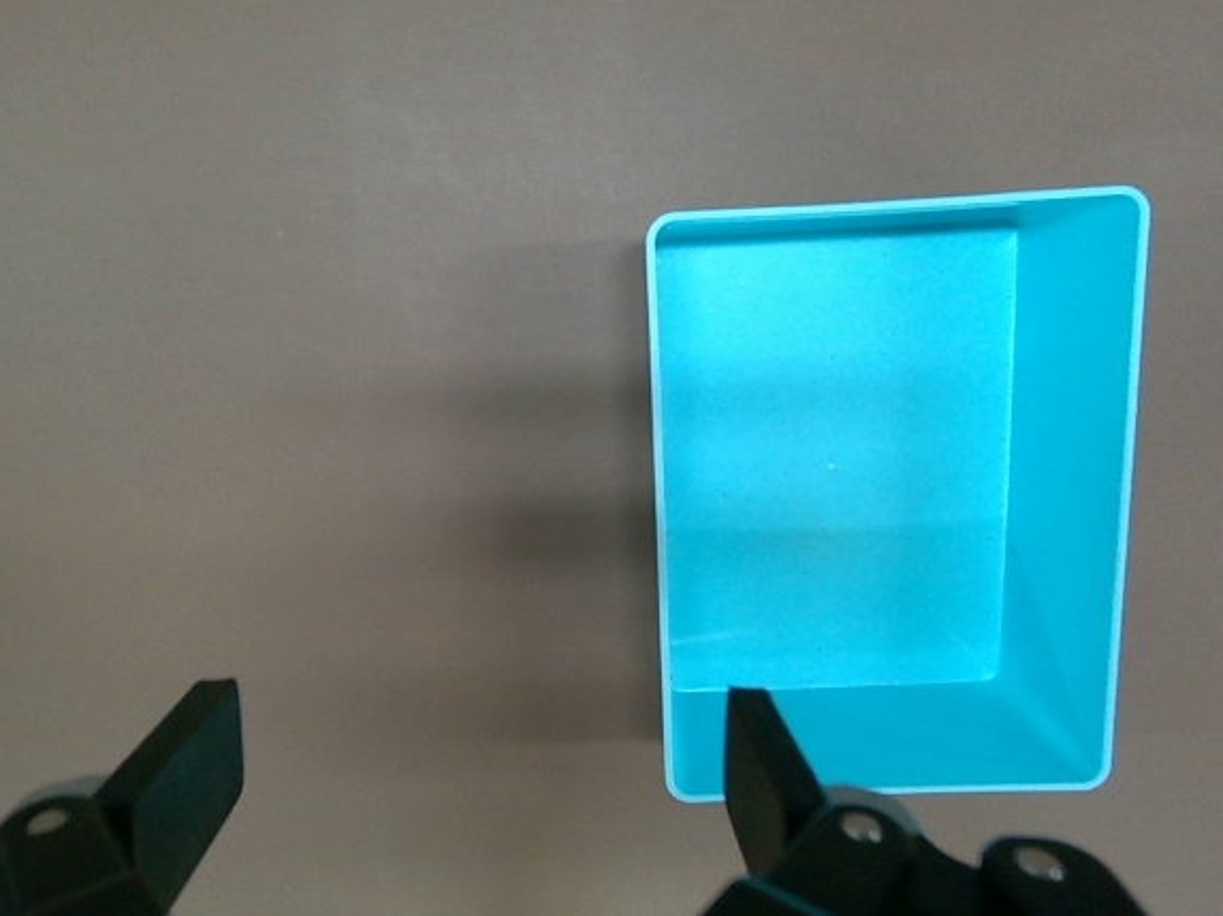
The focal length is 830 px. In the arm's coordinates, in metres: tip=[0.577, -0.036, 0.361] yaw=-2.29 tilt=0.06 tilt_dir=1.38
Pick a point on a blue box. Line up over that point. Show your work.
Blue box: pixel (1074, 511)
Where the gripper would land: (551, 418)
Error right in the image ~ 0.295 m
Error up in the image ~ -0.045 m
Image right, in the arm's axes = (cos(yaw), sin(yaw)) = (cos(-2.29), sin(-2.29)) = (-0.659, -0.752)
Image up, in the arm's axes = (-sin(yaw), cos(yaw)) = (0.752, -0.659)
Move = error right * image right + error up * image up = 0.295 * (-0.659, -0.752) + (-0.045) * (0.752, -0.659) = (-0.228, -0.192) m
Goal = tip + move = (0.577, -0.036) + (-0.228, -0.192) = (0.349, -0.228) m
Length of the move = sqrt((-0.228)**2 + (-0.192)**2) = 0.298 m
Lined up already (within 0.02 m)? 0.298 >= 0.02, so no
